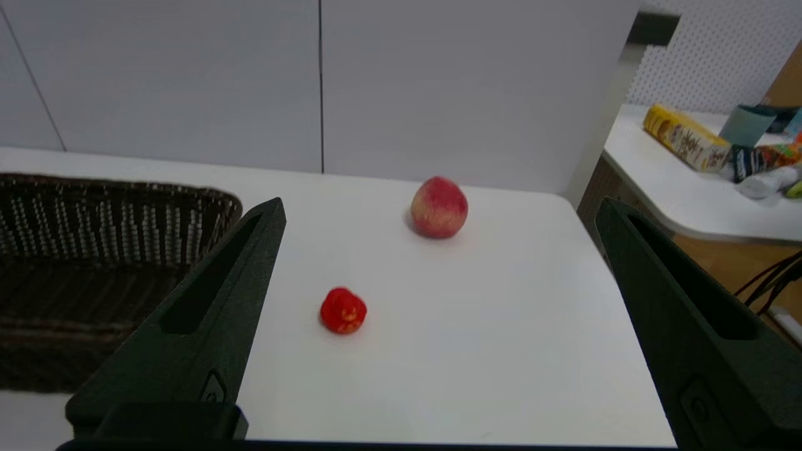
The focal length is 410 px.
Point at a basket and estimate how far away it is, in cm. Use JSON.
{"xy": [104, 238], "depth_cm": 43.1}
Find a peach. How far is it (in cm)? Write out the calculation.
Pixel: (438, 210)
Edge pixels: (427, 236), (452, 181)
Size in pixels = √((452 - 427)² + (236 - 181)²) = 60 px
True size ≈ 7.7 cm
Depth = focal length · true size / size in pixels = 410 · 7.7 / 60 = 52.6 cm
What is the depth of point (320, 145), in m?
0.63
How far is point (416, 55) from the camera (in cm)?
55.0
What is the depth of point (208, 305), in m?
0.09
